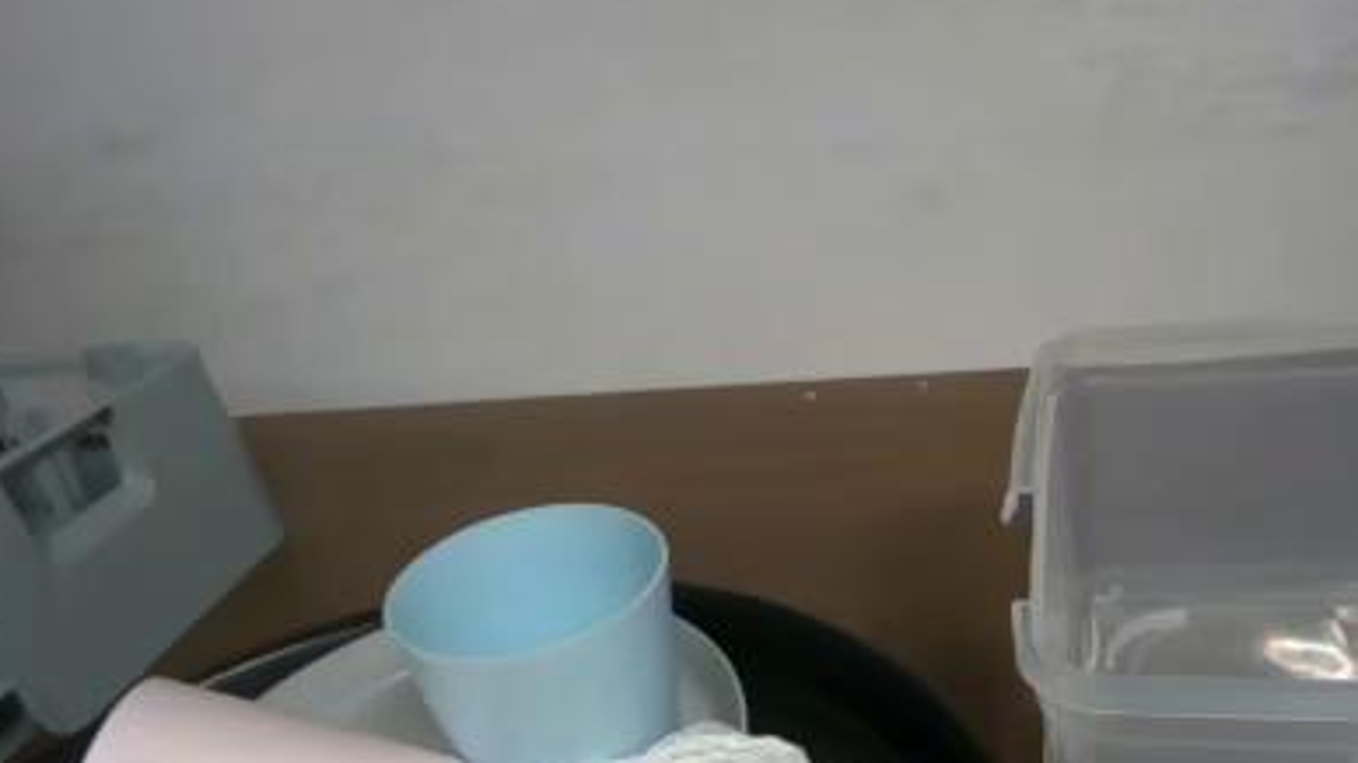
For the blue cup at (530, 614), the width is 7.1 cm.
From where the picture was taken, the blue cup at (530, 614) is about 34.7 cm away.
